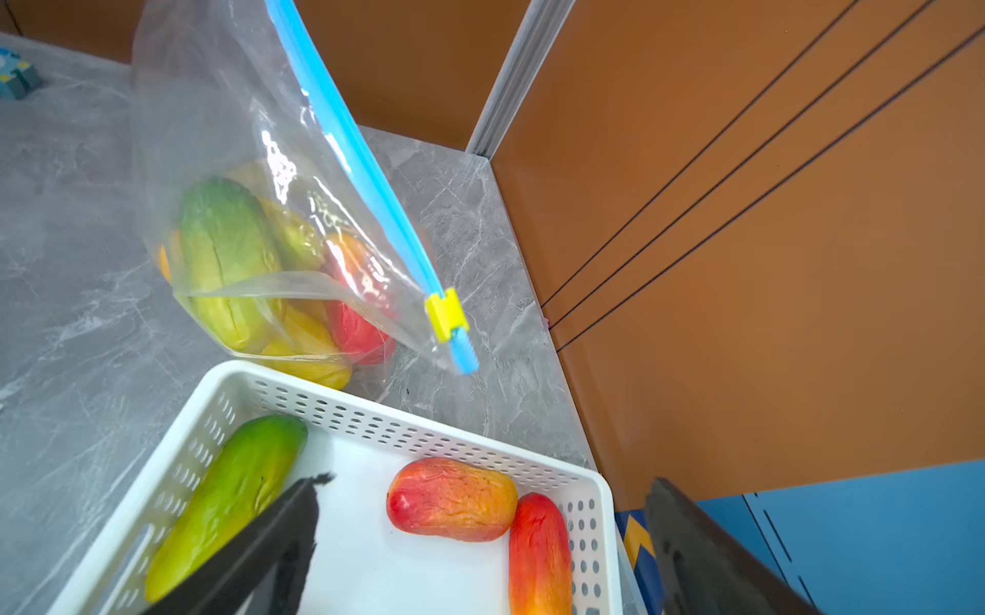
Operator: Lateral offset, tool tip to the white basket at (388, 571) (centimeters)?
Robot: left by 7.9
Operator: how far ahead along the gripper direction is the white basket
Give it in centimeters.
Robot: 9.8
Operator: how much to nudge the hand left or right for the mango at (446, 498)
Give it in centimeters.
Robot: left by 3.1
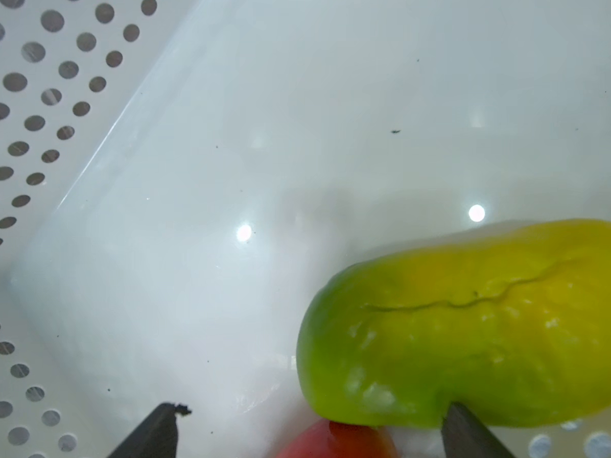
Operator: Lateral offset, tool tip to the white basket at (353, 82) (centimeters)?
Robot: right by 1.8
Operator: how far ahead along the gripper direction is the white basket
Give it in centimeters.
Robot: 11.0
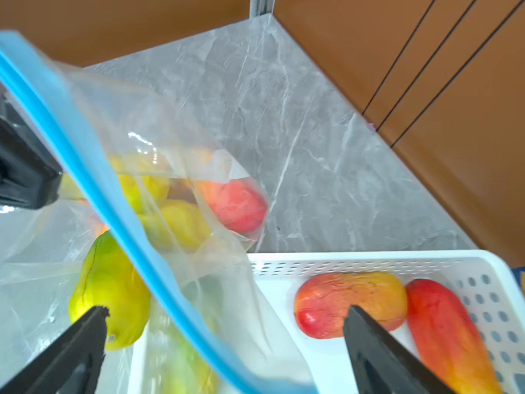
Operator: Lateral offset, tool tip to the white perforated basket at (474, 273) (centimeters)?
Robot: right by 24.8
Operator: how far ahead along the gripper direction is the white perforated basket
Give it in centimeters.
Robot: 12.8
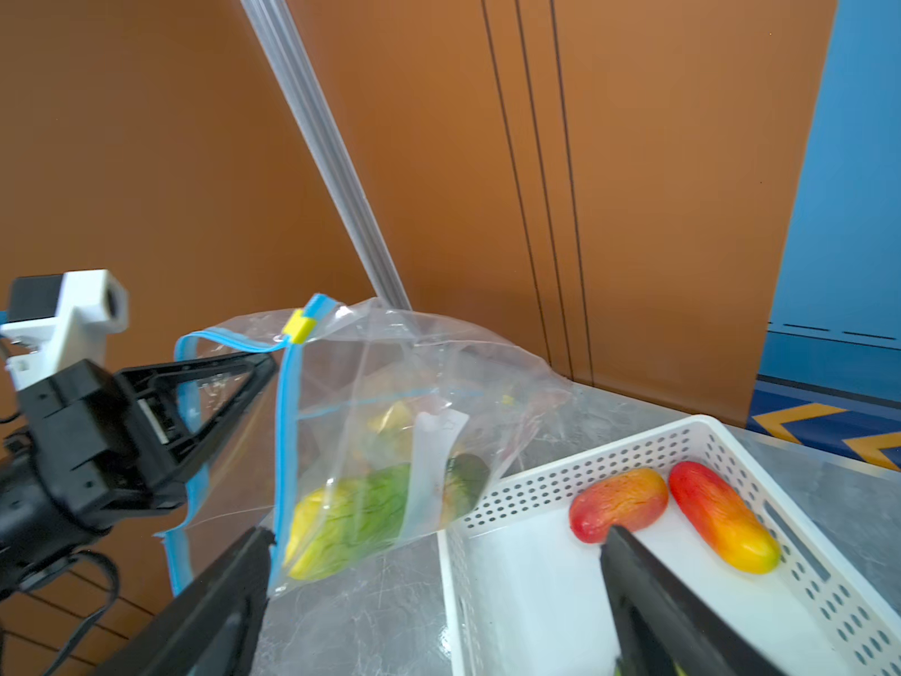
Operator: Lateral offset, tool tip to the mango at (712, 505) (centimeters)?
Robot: right by 29.1
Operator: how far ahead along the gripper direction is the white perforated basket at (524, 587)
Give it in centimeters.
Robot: 21.0
